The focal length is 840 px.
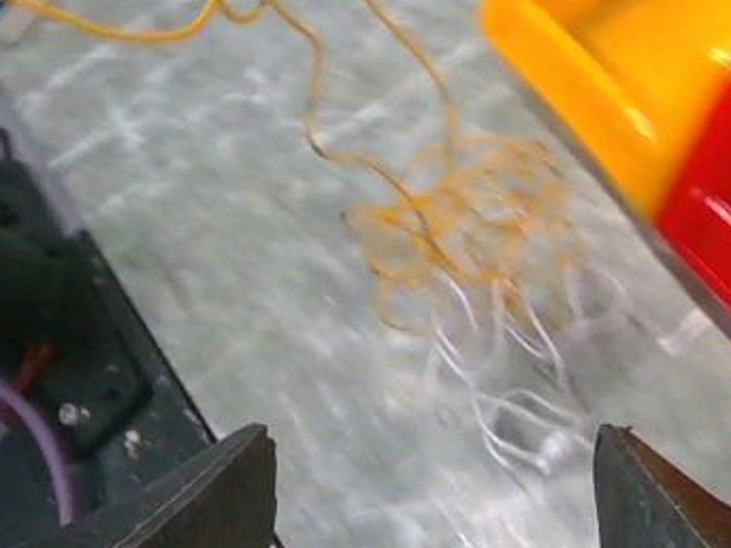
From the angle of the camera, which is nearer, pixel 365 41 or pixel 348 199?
pixel 348 199

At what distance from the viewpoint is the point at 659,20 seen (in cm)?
34.3

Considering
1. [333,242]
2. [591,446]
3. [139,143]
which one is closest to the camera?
[591,446]

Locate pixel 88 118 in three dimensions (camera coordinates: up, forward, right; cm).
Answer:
(8.8, 50.8, -15.7)

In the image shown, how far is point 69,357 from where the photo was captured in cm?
43.5

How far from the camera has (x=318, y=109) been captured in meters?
0.42

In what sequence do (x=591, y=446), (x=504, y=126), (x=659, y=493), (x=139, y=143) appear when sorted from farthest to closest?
1. (x=139, y=143)
2. (x=504, y=126)
3. (x=591, y=446)
4. (x=659, y=493)

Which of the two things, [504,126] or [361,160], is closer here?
[504,126]

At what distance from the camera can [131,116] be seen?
1.608 ft

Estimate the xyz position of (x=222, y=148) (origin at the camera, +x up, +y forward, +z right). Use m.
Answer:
(0.063, 0.446, -0.072)

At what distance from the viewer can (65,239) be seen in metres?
0.48

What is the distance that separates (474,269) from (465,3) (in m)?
0.14

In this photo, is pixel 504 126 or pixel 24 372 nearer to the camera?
pixel 504 126

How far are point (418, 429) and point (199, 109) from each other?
225mm

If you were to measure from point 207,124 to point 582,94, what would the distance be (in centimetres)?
22.2

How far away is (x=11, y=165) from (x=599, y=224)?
14.12 inches

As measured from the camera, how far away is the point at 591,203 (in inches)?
13.09

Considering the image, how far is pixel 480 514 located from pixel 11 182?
1.146 ft

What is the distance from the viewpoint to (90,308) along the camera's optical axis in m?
0.44

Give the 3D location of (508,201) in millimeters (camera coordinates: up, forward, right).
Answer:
(30, 352, 60)

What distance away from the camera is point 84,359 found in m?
0.43

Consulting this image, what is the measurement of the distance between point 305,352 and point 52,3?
0.32 metres

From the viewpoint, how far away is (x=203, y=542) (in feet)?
0.36
